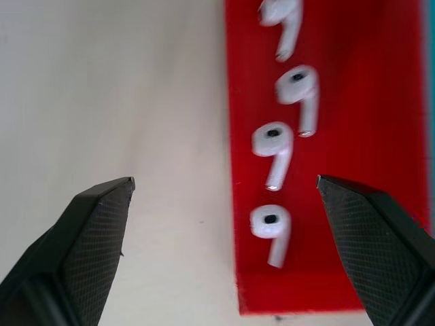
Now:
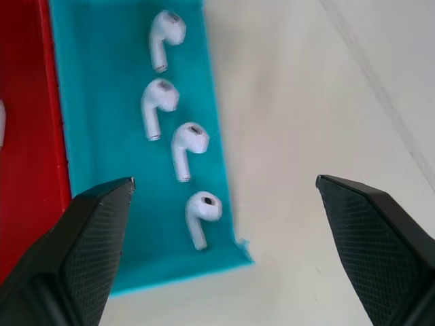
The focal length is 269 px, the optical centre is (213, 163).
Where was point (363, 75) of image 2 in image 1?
out of view
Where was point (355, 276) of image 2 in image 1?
on the gripper
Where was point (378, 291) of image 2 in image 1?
on the gripper
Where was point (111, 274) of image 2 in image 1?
on the gripper
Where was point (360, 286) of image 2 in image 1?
on the gripper
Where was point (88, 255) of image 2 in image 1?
on the gripper
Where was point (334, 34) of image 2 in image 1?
out of view
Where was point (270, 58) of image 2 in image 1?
out of view
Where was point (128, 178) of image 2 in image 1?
on the gripper
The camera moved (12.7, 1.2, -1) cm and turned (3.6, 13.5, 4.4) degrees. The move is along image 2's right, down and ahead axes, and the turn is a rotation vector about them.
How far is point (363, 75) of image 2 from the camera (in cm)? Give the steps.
Same point in image 1: out of view, so can't triangulate
Estimated depth: about 22.6 cm
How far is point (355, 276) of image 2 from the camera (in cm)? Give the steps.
Same point in image 1: it moves with the camera, so can't triangulate
Estimated depth: about 7.9 cm
